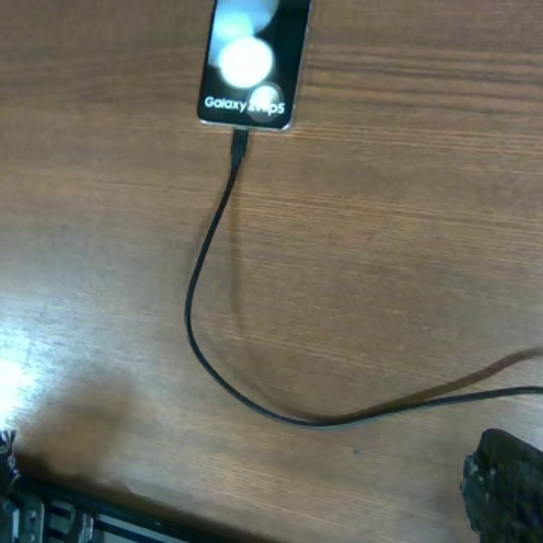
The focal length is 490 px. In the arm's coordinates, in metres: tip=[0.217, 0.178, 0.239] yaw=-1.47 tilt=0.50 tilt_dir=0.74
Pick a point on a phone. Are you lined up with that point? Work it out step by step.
Phone: at (254, 64)
Spot straight below the gripper: (360, 311)
Gap right in the image ≈ -0.073 m
Gap up in the image ≈ 0.171 m
Image right, in the arm's axes = (cos(yaw), sin(yaw)) = (cos(-1.47), sin(-1.47)) = (0.101, -0.995)
Image up, in the arm's axes = (-sin(yaw), cos(yaw)) = (0.995, 0.101)
Move = gap right × image right + gap up × image up = -0.073 × (0.101, -0.995) + 0.171 × (0.995, 0.101) = (0.163, 0.090) m
Target = tip + move = (0.217, 0.178) + (0.163, 0.090) = (0.380, 0.268) m
Length of the move = √(0.163² + 0.090²) = 0.186 m
Lined up (within 0.02 m)? 0.186 ≥ 0.02, so no
